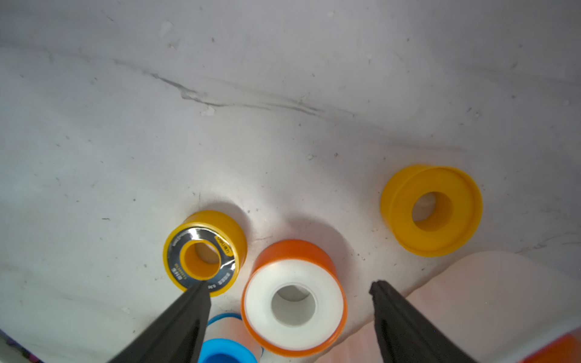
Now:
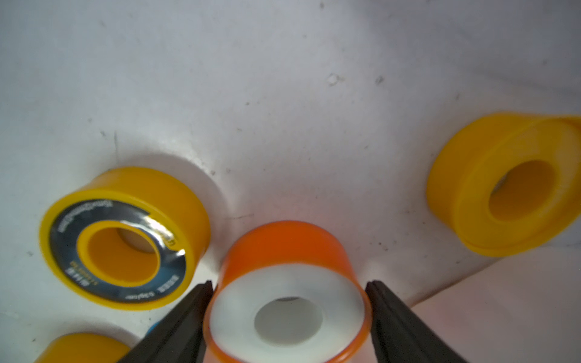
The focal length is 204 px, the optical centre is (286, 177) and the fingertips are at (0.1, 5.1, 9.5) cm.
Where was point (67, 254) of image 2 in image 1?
[174, 259]
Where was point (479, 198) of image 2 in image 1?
[405, 215]
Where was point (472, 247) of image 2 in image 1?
[410, 249]
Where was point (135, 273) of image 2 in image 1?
[207, 271]
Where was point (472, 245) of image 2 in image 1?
[410, 248]
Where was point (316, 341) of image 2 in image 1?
[313, 322]
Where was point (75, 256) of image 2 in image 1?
[178, 260]
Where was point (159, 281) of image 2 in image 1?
[219, 277]
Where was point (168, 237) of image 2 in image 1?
[225, 247]
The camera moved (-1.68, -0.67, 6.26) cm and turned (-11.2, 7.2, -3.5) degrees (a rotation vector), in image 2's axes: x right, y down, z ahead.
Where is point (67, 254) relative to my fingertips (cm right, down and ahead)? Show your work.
Same point in image 1: (174, 259)
Lens distortion: small
Without the rotation = (174, 259) rotated by (11.2, -7.2, 3.5) degrees = (142, 212)
Disparity in x = 142 - 67 = 75 px
Pixels from centre = 142 - 286 = -144 px
Depth = (focal length * move right - pixels from centre * move ahead) / disparity = (204 * (-1.68) - (-144) * 6.26) / 75 = (-342.72 - (-901.44)) / 75 = 558.72 / 75 = 7.4 cm
Right of the camera: about -8.0 cm
Down from the camera: about 2.6 cm
From the fingertips = (right, down, depth) - fingertips = (-8.0, 2.6, 7.4) - (0.1, 5.1, 9.5) = (-8.1, -2.5, -2.1) cm
Is that point where the fingertips would close? no
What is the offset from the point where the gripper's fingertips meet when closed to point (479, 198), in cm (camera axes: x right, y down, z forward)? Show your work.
Same point in image 1: (405, 215)
Lens distortion: small
Without the rotation = (405, 215) rotated by (11.2, -7.2, 3.5) degrees = (370, 179)
Disparity in x = 370 - 479 = -109 px
Pixels from centre = 370 - 286 = 84 px
Depth = (focal length * move right - pixels from centre * move ahead) / disparity = (204 * (-1.68) - 84 * 6.26) / (-109) = (-342.72 - 525.84) / (-109) = -868.56 / (-109) = 8.0 cm
Right of the camera = (x - centre x) * depth / focal length = (479 - 286) * 8.0 / 204 = 7.6 cm
Down from the camera = (y - centre y) * depth / focal length = (198 - 177) * 8.0 / 204 = 0.8 cm
From the fingertips = (right, down, depth) - fingertips = (7.6, 0.8, 8.0) - (0.1, 5.1, 9.5) = (7.5, -4.3, -1.5) cm
Is that point where the fingertips would close? no
